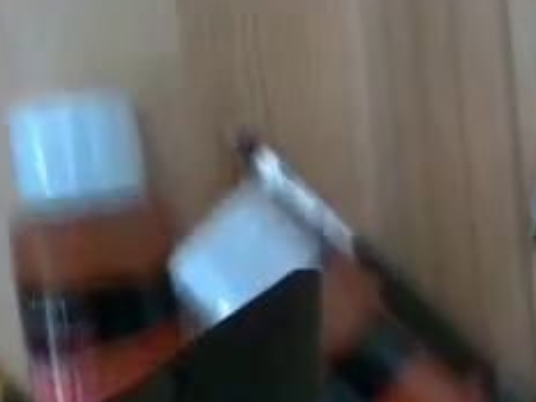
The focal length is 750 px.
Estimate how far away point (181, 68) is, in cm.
17.9
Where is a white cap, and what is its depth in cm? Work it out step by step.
Location: (72, 128)
Edges: (15, 152), (137, 140)
Size in the image = sqrt((137 - 15)**2 + (152 - 140)**2) = 123 px
Actual size ~ 2.5 cm
Depth = focal length * actual size / size in the image = 750 * 2.5 / 123 = 15.2 cm
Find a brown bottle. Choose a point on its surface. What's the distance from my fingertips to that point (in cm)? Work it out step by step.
Where the fingertips would meet: at (451, 302), depth ~ 10.9 cm
Brown bottle: at (88, 232), depth ~ 15.5 cm
Forward = object depth - fingertip depth = 15.5 - 10.9 = 4.6 cm
Right of the fingertips ~ -7.0 cm
Down from the fingertips ~ -0.7 cm
Straight-line distance = sqrt(forward**2 + right**2 + down**2) = sqrt(4.6**2 + (-7.0)**2 + (-0.7)**2) = 8.4 cm
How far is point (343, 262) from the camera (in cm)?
16.1
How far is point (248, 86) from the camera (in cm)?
17.8
